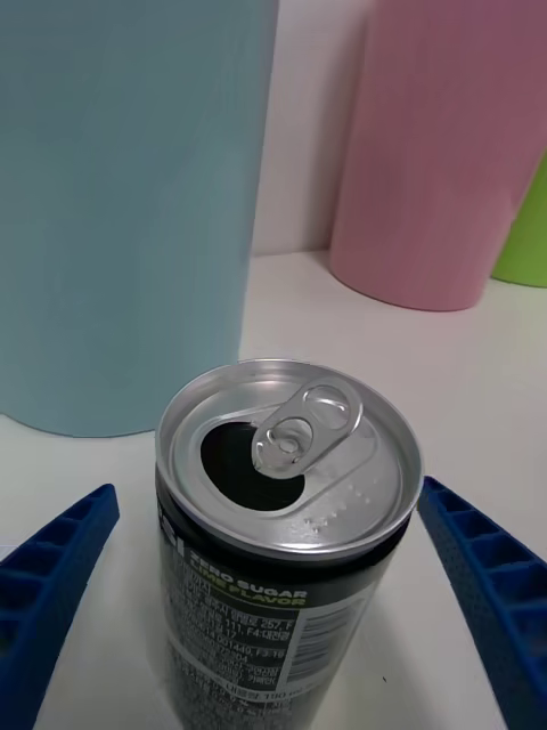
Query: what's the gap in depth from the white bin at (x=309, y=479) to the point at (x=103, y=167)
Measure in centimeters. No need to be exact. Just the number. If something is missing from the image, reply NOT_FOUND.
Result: NOT_FOUND
Query: Based on this photo, what's the distance between the point at (x=178, y=533) and the light blue bin at (x=127, y=207), in centimeters? No need to be exact. Just the number. If something is missing from the image, reply NOT_FOUND.
Result: 13
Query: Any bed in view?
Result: no
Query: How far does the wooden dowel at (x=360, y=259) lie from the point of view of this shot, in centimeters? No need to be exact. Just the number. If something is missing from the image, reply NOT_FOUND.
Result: NOT_FOUND
Query: At which pixel can you see a can, and how far away, in centimeters? If something is missing from the image, reply NOT_FOUND.
Result: (x=288, y=456), 9 cm
